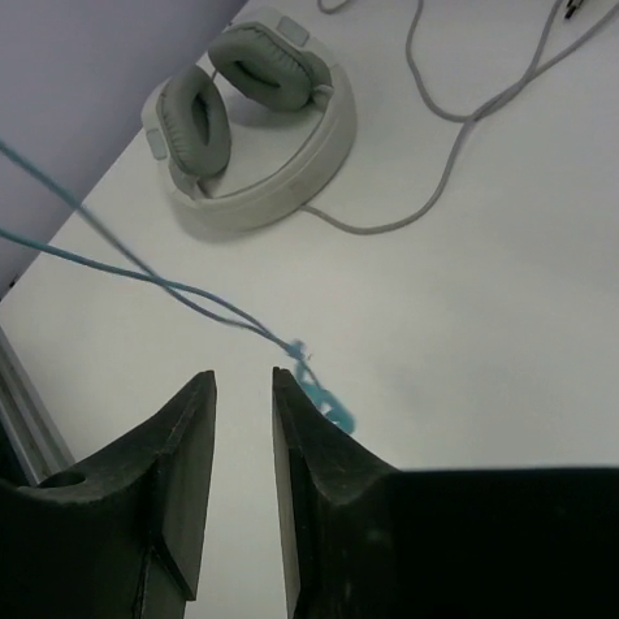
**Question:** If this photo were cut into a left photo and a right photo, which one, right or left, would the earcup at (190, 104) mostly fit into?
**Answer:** left

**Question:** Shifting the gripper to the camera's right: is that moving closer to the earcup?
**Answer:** no

